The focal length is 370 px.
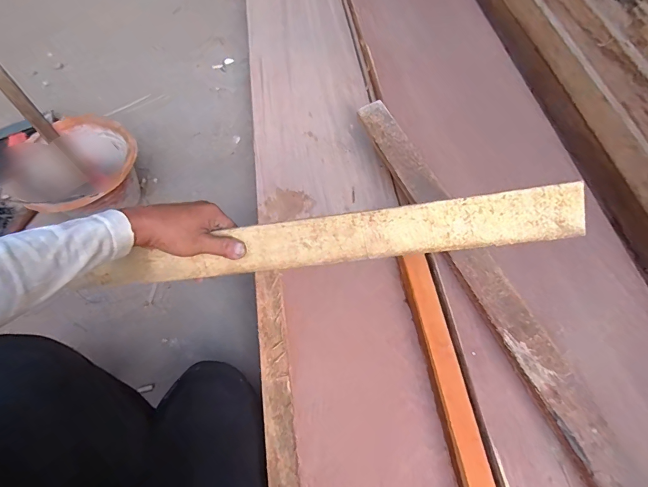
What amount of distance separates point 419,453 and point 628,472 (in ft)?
0.82

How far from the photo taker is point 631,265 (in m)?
0.62

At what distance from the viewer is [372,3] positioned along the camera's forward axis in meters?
1.08

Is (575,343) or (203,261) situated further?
(575,343)

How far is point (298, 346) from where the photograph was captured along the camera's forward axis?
2.133ft

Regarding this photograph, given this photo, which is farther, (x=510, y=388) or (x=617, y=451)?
(x=510, y=388)

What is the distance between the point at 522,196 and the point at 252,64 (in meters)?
0.94

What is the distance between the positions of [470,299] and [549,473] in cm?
24.3

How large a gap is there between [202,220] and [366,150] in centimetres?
54.3

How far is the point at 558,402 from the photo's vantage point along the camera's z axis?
19.19 inches

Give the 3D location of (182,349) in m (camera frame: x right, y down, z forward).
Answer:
(-0.287, 0.216, 0.760)

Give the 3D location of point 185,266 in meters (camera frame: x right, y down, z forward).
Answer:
(-0.178, 0.030, 0.483)

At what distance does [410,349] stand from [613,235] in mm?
404

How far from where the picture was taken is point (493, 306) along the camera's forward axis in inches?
22.07

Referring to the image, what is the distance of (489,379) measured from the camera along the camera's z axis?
55.1 centimetres

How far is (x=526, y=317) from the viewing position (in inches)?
21.41

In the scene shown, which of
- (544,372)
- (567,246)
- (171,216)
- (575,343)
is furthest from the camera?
(567,246)

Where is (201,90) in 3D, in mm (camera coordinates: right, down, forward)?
(-358, -446, 1093)

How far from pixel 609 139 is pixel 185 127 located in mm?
962

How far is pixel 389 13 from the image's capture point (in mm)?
1059

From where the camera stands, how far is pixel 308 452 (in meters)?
0.57

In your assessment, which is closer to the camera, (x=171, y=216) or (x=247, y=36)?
(x=171, y=216)

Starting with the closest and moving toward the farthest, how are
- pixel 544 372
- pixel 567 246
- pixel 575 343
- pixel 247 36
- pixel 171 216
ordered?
1. pixel 171 216
2. pixel 544 372
3. pixel 575 343
4. pixel 567 246
5. pixel 247 36
